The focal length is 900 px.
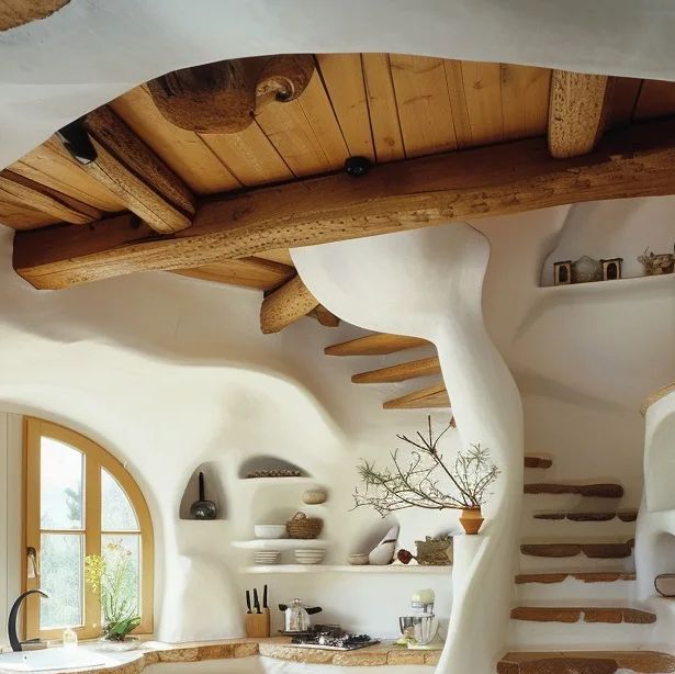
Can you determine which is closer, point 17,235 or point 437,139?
point 437,139

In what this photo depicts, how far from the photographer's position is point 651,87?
2775mm

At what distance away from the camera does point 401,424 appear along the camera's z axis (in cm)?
606

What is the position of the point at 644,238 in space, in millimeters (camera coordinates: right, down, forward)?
(2069, -661, 6078)

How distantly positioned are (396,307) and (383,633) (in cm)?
240

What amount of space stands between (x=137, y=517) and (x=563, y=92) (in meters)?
4.37

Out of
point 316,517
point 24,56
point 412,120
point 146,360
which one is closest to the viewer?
point 24,56

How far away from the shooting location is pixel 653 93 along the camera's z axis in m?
2.82

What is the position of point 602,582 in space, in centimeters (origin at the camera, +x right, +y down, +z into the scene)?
(136, 126, 464)

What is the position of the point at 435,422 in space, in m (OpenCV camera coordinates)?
(0.65, 0.57, 6.00)

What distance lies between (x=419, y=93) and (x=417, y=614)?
384 centimetres

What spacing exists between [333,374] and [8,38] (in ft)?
15.3

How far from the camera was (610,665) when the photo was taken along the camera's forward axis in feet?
13.2

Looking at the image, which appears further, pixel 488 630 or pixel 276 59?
pixel 488 630

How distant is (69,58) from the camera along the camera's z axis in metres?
1.49

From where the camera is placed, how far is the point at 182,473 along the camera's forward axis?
19.2 feet

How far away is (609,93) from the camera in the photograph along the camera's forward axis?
2623 mm

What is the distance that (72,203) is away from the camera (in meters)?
3.68

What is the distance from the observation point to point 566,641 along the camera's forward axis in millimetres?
4402

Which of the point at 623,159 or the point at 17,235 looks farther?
the point at 17,235

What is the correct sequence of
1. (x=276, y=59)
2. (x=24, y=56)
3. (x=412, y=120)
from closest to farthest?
(x=24, y=56), (x=276, y=59), (x=412, y=120)

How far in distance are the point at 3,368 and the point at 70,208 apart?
4.09ft

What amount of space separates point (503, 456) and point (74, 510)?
272 cm
